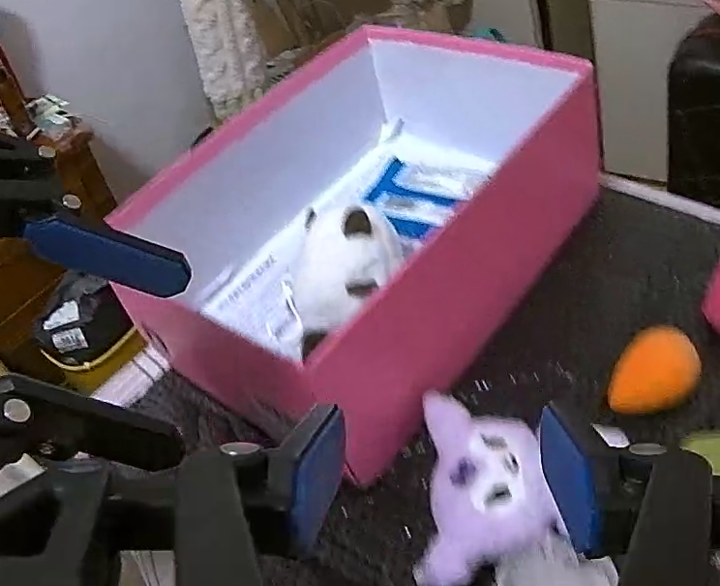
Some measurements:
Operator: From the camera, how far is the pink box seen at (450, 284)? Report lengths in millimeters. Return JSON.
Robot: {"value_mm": 383}
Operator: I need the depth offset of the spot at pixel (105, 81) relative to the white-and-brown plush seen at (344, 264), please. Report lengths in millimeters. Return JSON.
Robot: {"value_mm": 1179}
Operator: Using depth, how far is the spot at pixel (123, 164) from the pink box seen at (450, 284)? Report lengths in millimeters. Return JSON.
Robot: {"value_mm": 1527}
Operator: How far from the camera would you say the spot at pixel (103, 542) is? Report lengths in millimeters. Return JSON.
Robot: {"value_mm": 85}
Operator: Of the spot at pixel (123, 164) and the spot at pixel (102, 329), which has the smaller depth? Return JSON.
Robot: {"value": "spot at pixel (102, 329)"}
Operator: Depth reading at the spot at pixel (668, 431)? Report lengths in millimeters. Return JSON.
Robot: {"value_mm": 364}
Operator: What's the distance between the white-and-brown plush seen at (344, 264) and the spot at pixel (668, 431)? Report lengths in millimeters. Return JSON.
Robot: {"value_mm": 212}
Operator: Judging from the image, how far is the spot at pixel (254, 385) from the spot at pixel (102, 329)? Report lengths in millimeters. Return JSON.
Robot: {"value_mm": 932}
